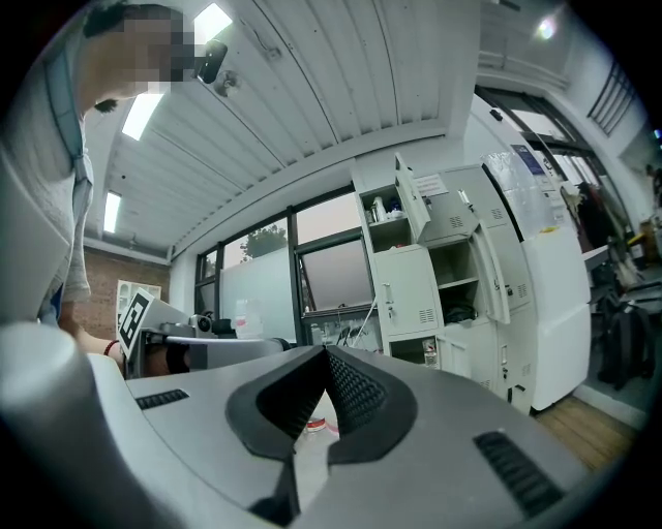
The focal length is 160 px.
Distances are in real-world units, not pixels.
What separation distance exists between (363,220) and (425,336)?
2.383 feet

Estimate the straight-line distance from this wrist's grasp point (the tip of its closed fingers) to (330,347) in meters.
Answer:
0.010

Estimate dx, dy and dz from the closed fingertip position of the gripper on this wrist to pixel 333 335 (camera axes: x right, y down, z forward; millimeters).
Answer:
(72, 667, 1563)

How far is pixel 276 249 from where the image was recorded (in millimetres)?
2168

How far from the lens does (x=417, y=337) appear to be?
68.6 cm

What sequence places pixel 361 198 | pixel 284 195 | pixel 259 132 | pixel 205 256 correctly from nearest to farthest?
pixel 361 198 < pixel 259 132 < pixel 284 195 < pixel 205 256

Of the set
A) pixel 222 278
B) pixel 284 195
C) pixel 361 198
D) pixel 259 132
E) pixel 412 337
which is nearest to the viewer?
pixel 412 337

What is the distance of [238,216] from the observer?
2166mm

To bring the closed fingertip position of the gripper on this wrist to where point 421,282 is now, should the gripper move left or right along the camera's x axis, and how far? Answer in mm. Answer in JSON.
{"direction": "right", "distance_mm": 486}

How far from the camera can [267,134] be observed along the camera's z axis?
1.302 meters

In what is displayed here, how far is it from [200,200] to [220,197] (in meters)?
0.366

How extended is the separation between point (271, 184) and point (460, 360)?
96.58 inches

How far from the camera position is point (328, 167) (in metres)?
1.654

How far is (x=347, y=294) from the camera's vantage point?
5.683 feet

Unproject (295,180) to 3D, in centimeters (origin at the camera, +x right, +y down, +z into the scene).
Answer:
(-40.4, -113.0, 177.5)

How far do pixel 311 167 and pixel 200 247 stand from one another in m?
2.875

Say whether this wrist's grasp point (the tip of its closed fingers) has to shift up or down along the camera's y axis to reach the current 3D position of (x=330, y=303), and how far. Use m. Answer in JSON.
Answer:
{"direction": "down", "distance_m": 0.327}

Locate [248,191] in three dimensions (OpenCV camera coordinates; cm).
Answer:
(-116.8, -117.3, 203.5)

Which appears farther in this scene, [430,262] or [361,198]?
[361,198]

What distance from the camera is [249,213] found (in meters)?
2.155

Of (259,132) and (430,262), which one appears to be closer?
(430,262)

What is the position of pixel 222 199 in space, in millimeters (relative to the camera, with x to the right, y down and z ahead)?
(-1662, -1127, 2094)

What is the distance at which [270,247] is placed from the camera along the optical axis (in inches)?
87.93

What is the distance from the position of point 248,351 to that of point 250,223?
2753 mm

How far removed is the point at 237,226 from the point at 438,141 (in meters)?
3.093

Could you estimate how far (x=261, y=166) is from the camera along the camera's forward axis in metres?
1.701

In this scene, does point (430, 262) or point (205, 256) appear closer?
point (430, 262)
